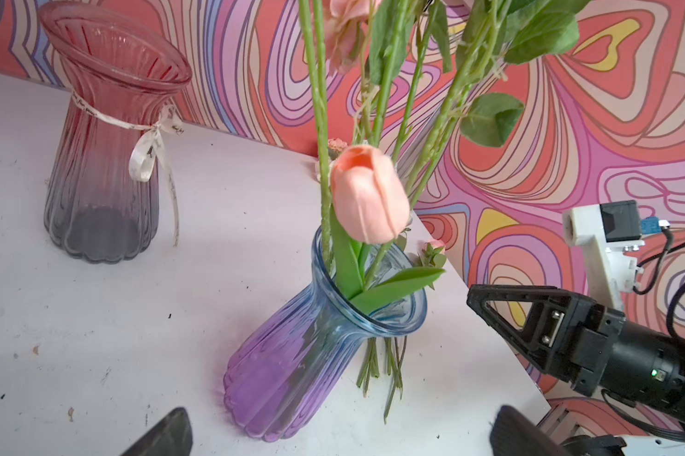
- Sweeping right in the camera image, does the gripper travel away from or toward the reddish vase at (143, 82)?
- Away from
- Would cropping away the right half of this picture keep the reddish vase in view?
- Yes
